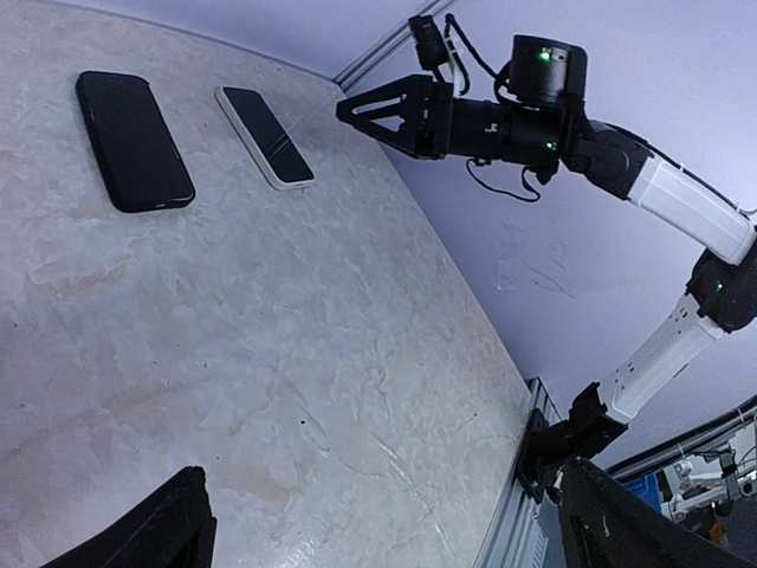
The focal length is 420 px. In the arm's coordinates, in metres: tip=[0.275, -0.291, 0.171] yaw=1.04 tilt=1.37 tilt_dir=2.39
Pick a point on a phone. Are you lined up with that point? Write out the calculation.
Phone: pixel (146, 176)
Where the gripper would land if lowered straight down: (156, 539)
Gap right in the image ≈ -0.101 m
Gap up in the image ≈ 0.226 m
Image right, in the arm's axes = (cos(yaw), sin(yaw)) = (cos(1.04), sin(1.04)) = (0.506, 0.862)
Image up, in the arm's axes = (-sin(yaw), cos(yaw)) = (-0.862, 0.506)
Move = gap right × image right + gap up × image up = -0.101 × (0.506, 0.862) + 0.226 × (-0.862, 0.506) = (-0.246, 0.027) m
Goal = tip + move = (0.275, -0.291) + (-0.246, 0.027) = (0.029, -0.264) m
Length of the move = √((-0.246)² + 0.027²) = 0.247 m
Lined up (within 0.02 m)? 0.247 ≥ 0.02, so no
